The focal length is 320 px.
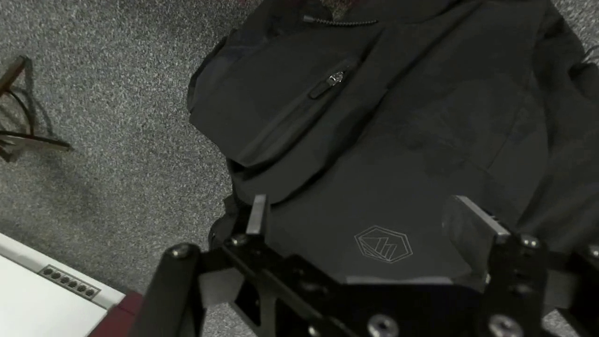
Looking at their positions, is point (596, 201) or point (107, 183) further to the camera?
point (107, 183)

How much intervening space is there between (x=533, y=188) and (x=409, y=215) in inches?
3.84

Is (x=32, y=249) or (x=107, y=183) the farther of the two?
(x=32, y=249)

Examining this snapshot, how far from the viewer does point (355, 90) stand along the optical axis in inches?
10.49

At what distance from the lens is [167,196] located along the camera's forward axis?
1.378 metres

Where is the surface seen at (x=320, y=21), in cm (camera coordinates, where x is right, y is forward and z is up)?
(2.5, 30.6, 14.0)

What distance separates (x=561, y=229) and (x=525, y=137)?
0.091m

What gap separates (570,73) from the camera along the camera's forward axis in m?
0.314

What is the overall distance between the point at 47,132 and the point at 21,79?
0.731ft

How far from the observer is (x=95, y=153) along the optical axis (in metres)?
1.360

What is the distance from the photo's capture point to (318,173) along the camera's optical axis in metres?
0.295

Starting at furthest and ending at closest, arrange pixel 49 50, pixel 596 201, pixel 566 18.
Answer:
1. pixel 49 50
2. pixel 566 18
3. pixel 596 201

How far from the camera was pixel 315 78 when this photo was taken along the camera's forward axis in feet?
0.974

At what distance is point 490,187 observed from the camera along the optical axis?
0.247 meters

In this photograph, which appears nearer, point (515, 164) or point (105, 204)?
point (515, 164)

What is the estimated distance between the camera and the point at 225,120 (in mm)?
315

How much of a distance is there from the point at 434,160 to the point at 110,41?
1.257 m

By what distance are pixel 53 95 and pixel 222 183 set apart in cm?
76.1

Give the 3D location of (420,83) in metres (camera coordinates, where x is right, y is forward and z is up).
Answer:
(0.097, 0.248, 0.066)

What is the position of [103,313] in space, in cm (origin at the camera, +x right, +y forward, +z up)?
(-93.9, 157.5, -71.5)

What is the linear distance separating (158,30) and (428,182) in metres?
1.116

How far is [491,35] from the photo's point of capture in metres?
0.258

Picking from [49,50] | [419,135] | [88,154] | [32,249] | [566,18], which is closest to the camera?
[419,135]
